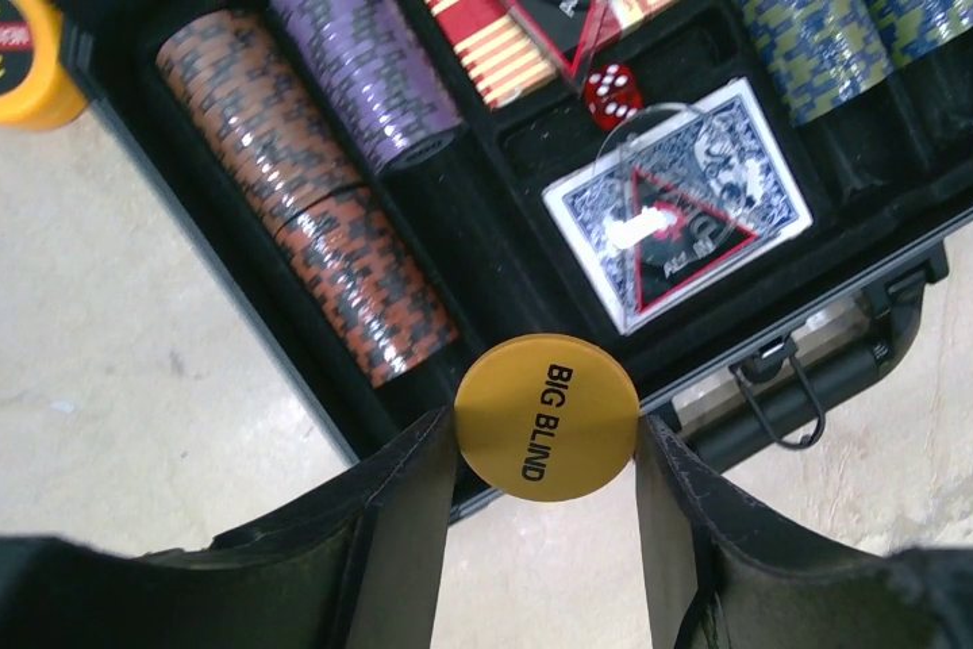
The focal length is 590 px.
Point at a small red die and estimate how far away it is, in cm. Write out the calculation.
Position in the image: (614, 100)
Edge pixels: (599, 69), (623, 118)
Apparent span = sqrt((623 - 599)^2 + (118 - 69)^2) = 55 px
Actual span: about 2.1 cm
Distance from the camera = focal length * actual span / apparent span = 590 * 2.1 / 55 = 22.5 cm
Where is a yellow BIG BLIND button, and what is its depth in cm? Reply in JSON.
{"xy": [546, 406], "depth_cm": 14.1}
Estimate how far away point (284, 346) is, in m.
0.209
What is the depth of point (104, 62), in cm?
19.2
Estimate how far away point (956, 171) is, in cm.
22.2
